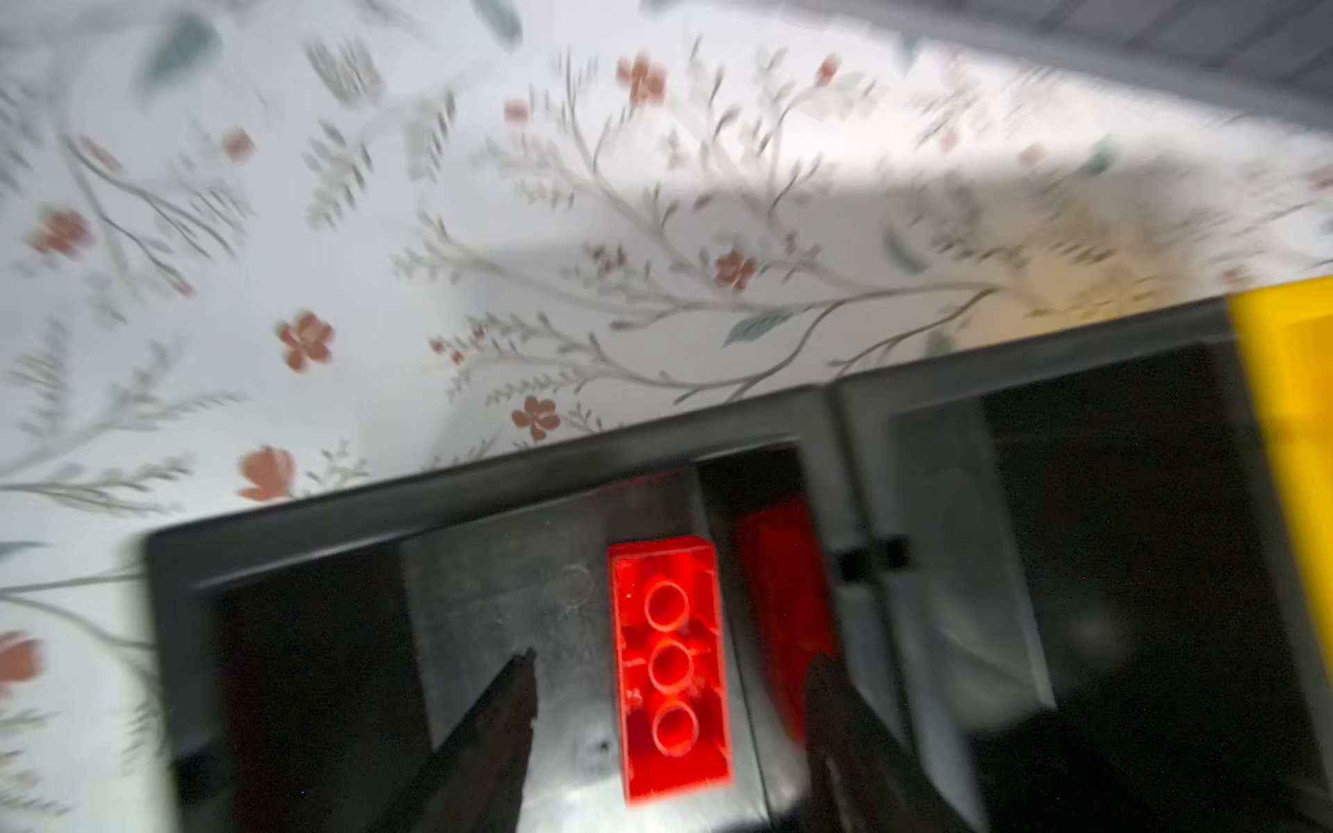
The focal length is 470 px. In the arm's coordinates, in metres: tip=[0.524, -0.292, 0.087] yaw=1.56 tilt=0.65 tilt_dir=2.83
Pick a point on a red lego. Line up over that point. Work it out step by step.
Red lego: pixel (671, 670)
Spot straight below the gripper: (635, 623)
Gap right in the picture ≈ 0.010 m
Gap up in the picture ≈ -0.014 m
Picture right, in the arm's axes = (cos(yaw), sin(yaw)) = (cos(1.56), sin(1.56)) = (0.011, 1.000)
Picture up, in the arm's axes = (-sin(yaw), cos(yaw)) = (-1.000, 0.011)
Move = gap right × picture right + gap up × picture up = 0.010 × (0.011, 1.000) + (-0.014) × (-1.000, 0.011) = (0.014, 0.010) m
Goal = tip + move = (0.524, -0.292) + (0.014, 0.010) = (0.538, -0.282) m
Distance to move = √(0.014² + 0.010²) = 0.017 m
Lined up before moving (within 0.02 m)? 0.017 < 0.02, so yes
